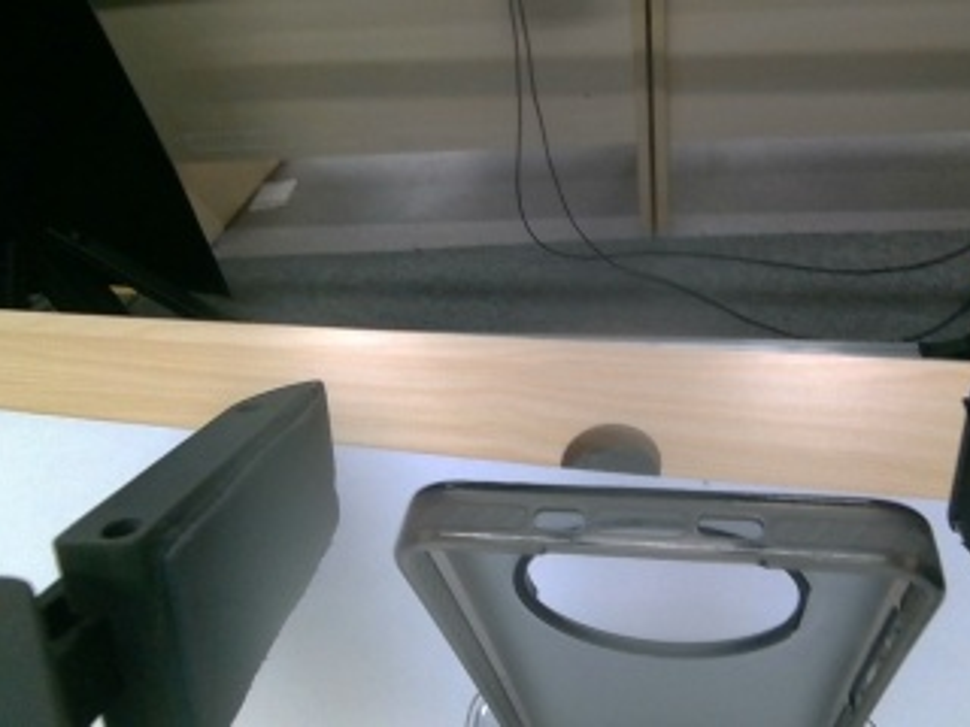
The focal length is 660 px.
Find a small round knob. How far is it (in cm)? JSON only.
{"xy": [607, 446], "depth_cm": 34.0}
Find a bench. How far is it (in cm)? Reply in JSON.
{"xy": [519, 392], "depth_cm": 36.5}
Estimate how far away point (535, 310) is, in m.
1.484
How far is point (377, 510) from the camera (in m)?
0.294
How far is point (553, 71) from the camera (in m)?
1.269
